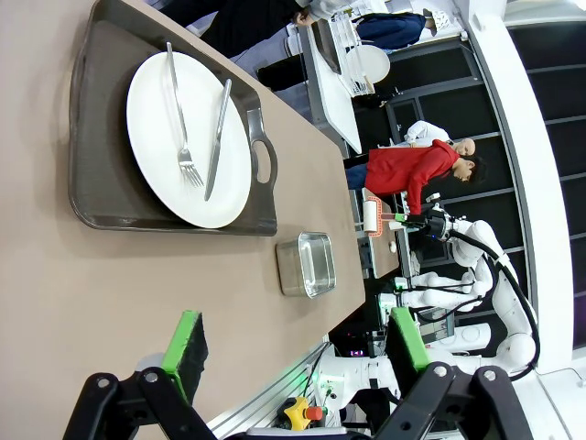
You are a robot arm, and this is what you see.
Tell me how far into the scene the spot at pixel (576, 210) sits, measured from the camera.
Looks like 3369 mm.
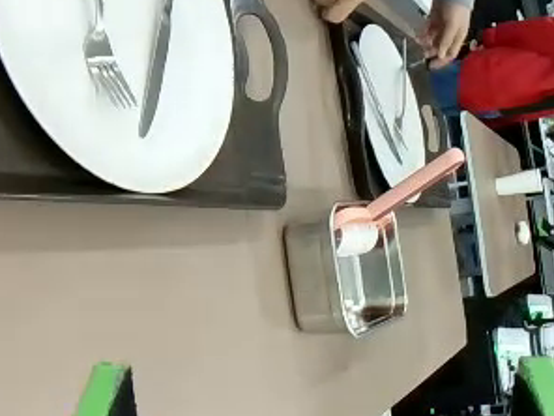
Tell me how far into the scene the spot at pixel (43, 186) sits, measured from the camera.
Looks like 369 mm.
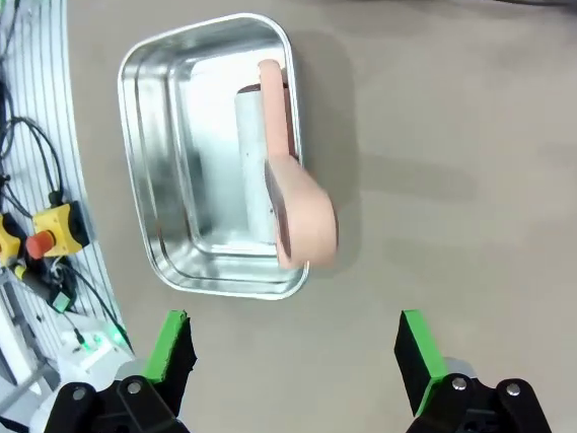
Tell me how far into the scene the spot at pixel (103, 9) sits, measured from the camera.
Looks like 277 mm.
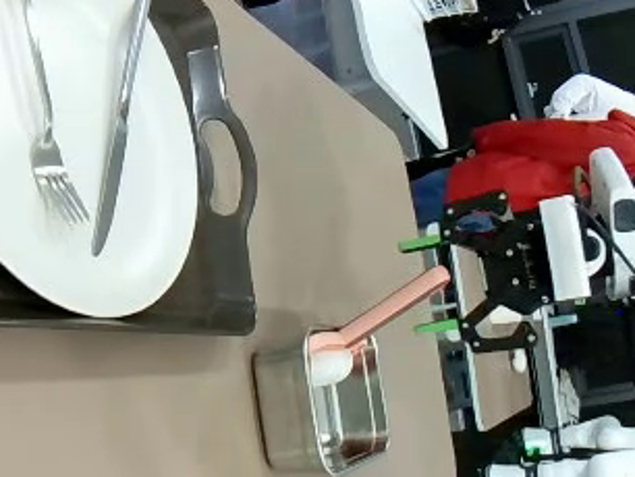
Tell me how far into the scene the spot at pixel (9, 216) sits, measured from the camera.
Looks like 373 mm.
